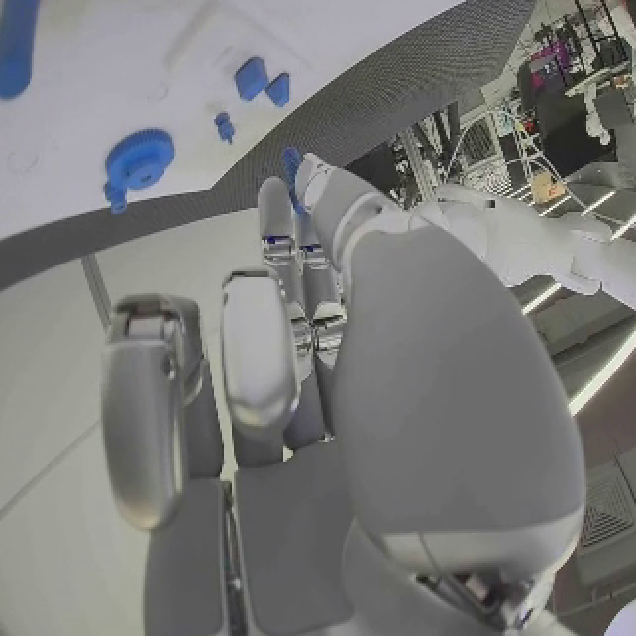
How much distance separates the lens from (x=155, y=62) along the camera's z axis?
12.0 cm

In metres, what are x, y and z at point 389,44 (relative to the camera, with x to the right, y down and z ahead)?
(0.064, -0.226, 0.208)

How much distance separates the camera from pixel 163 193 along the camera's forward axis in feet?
0.960

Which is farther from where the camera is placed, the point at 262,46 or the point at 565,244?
the point at 565,244

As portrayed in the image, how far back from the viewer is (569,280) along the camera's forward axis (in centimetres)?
31.3

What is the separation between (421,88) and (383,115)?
0.297 ft

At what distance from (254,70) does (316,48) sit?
0.192ft

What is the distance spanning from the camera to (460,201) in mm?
304

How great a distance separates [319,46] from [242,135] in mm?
133

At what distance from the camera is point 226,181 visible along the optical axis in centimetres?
38.7

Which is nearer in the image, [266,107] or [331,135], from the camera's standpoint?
[266,107]

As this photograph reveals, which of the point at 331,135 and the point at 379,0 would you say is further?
the point at 331,135

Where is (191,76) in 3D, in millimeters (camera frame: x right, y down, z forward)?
(-96, -129, 147)

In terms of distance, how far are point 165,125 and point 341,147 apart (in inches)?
16.16

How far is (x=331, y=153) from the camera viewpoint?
527 millimetres

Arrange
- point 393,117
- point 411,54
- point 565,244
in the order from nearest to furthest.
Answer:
point 411,54
point 565,244
point 393,117

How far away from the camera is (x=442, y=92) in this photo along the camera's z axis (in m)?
0.396

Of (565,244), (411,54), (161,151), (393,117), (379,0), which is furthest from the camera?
(393,117)

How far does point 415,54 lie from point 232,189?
0.337 meters

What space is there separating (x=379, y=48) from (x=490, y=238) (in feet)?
0.788

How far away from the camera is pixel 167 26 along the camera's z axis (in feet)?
0.333

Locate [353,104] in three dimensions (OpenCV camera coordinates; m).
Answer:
(0.043, -0.245, 0.329)

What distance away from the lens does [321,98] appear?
0.914 ft
